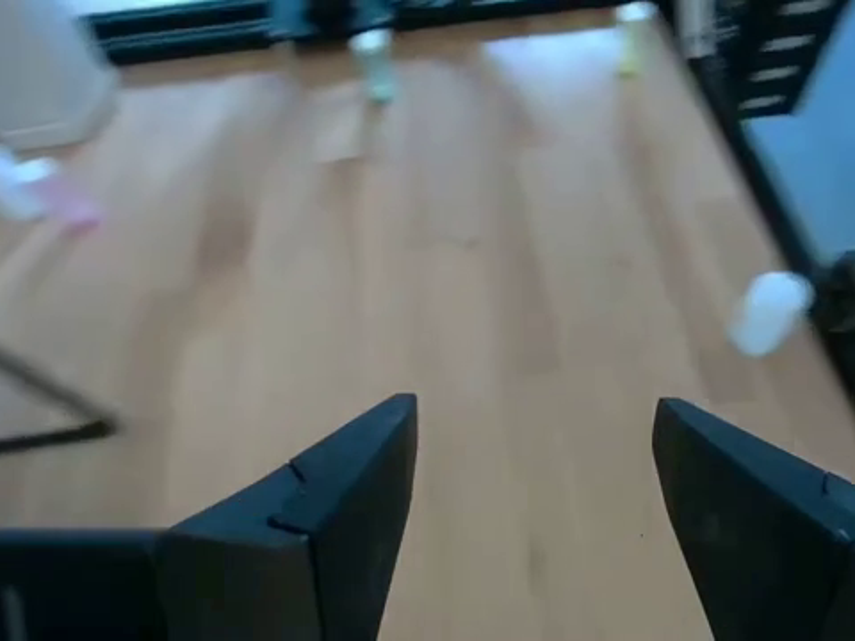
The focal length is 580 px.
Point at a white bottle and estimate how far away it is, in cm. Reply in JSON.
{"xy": [779, 294], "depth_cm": 37.2}
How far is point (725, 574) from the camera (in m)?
0.080
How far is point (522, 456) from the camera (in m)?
0.387
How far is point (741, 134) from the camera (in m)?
0.523
